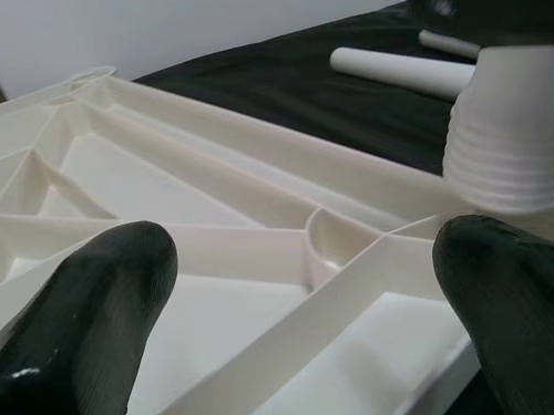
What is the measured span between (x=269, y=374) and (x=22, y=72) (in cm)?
46.2

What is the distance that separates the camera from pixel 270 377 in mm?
156

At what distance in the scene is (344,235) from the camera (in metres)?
0.199

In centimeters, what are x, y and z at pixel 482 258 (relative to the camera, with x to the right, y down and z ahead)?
(3.9, 1.0, 8.5)

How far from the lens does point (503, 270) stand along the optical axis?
7.8 cm

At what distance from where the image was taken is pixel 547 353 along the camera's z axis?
6.7 cm

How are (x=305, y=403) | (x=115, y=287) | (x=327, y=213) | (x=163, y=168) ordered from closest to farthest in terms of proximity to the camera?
(x=115, y=287), (x=305, y=403), (x=327, y=213), (x=163, y=168)

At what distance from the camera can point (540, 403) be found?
7.0 cm

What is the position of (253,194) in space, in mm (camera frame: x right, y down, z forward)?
(-13, -7, 246)

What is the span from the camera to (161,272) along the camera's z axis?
9.1cm

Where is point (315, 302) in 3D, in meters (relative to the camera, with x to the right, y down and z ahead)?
(0.014, 0.035, 0.163)

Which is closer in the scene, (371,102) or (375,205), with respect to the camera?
(375,205)

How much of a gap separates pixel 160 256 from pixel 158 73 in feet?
1.626

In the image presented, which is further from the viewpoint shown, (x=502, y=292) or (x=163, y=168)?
(x=163, y=168)

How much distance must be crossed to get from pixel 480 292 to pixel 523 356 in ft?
0.048

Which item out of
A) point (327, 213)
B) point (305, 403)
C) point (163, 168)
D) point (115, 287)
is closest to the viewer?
point (115, 287)

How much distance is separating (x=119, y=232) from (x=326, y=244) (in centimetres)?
12.7

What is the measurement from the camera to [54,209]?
0.283 meters

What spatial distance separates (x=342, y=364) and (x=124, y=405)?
0.321ft

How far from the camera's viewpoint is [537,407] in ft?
0.229

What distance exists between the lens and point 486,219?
9.4cm

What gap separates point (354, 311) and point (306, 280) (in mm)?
30
